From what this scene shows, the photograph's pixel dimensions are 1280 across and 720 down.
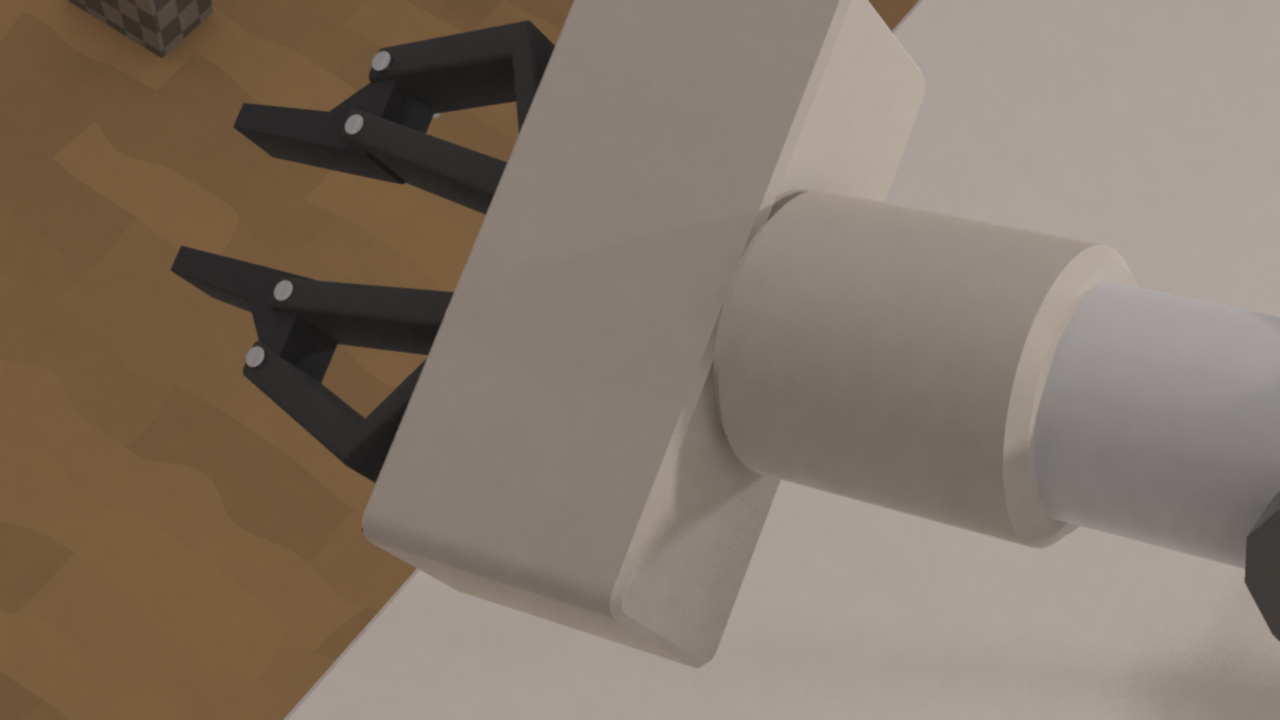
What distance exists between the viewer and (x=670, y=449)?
43.8cm

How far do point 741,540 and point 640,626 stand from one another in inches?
1.33

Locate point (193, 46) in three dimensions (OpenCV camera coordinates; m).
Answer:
(-0.391, -0.275, 2.143)

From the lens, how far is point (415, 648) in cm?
79.0

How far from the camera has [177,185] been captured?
6.754ft

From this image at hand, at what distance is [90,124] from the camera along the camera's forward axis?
209.3 centimetres

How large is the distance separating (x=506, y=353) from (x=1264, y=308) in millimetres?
478

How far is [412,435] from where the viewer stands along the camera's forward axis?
18.26 inches

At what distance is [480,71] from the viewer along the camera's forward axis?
1.672ft

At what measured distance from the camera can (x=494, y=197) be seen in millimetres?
476

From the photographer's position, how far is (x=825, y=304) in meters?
0.427

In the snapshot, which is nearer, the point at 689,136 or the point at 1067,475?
the point at 1067,475

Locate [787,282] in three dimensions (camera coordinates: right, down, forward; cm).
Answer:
(2.6, -1.4, 43.2)

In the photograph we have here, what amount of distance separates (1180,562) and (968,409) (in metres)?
0.424

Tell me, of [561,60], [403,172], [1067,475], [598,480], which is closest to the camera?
[1067,475]

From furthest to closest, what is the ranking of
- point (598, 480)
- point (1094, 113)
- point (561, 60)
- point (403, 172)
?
point (1094, 113) > point (403, 172) > point (561, 60) > point (598, 480)

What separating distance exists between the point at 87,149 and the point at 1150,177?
1.353 metres

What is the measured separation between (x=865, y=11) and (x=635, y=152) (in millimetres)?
51

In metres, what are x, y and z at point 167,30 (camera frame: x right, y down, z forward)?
(-0.409, -0.285, 2.114)

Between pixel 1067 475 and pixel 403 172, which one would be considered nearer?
pixel 1067 475

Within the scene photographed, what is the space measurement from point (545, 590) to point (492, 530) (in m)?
0.016

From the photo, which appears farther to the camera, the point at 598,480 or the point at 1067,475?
the point at 598,480

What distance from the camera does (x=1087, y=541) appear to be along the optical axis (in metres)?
0.816
